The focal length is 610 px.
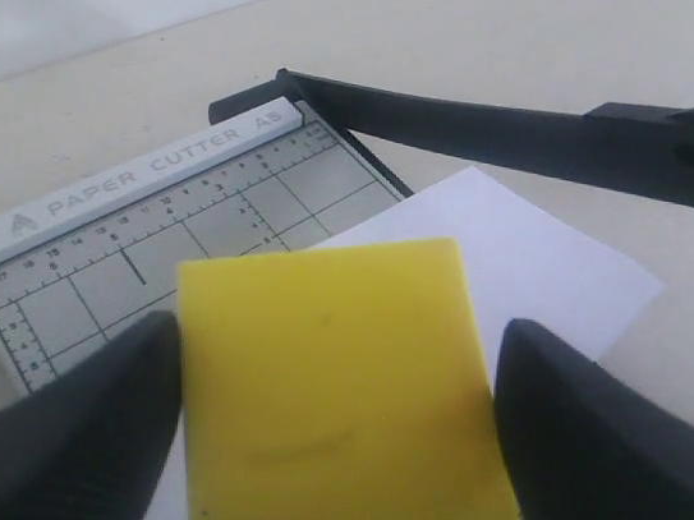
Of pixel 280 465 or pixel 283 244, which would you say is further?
pixel 283 244

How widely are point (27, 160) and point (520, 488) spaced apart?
312mm

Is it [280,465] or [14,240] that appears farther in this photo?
[14,240]

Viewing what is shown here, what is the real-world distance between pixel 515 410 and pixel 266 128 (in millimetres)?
221

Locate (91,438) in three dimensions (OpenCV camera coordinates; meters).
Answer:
(-0.033, 0.023, 0.081)

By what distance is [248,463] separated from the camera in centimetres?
11.2

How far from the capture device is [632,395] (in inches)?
3.56

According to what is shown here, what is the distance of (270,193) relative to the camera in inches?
11.34

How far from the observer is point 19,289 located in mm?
245

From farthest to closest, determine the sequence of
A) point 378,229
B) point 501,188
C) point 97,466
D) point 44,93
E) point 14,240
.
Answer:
point 44,93
point 501,188
point 378,229
point 14,240
point 97,466

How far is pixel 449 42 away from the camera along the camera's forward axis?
432mm

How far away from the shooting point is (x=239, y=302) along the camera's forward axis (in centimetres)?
12.1

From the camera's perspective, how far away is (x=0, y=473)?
6.3 cm

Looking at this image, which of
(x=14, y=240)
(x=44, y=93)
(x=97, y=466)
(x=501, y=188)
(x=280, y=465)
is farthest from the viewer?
(x=44, y=93)

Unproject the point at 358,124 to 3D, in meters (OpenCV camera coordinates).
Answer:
(0.006, -0.068, 0.306)

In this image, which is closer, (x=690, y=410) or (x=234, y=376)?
(x=234, y=376)

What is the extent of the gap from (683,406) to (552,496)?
0.229 meters

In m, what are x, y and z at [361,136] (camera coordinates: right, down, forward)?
(0.009, -0.075, 0.369)

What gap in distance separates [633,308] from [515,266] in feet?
0.168

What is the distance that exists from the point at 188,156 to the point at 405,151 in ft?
0.452

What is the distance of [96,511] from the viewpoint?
8.5cm

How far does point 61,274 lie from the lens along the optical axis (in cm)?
25.2

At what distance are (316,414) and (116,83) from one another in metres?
0.321
